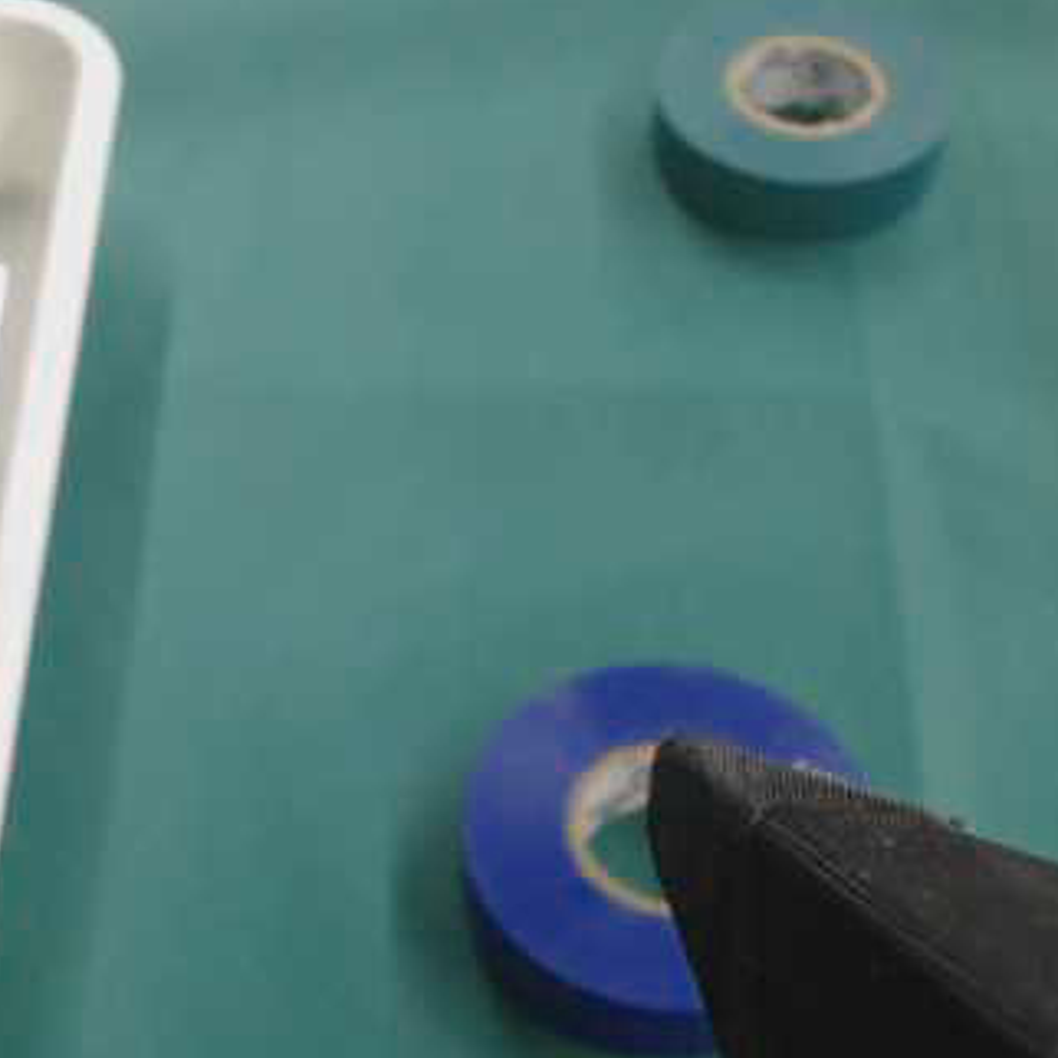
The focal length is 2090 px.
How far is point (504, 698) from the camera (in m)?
0.425
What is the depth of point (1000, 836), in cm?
40.0
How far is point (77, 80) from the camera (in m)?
0.482
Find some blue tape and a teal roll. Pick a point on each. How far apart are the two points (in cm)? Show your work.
Blue tape: at (589, 951), depth ≈ 36.7 cm
Teal roll: at (800, 119), depth ≈ 50.7 cm
Gap in the image plane ≈ 19.9 cm
Depth gap = 50.7 - 36.7 = 14.0 cm
Distance = √(gap in the image plane² + depth gap²) = √(19.9² + 14.0²) = 24.3 cm
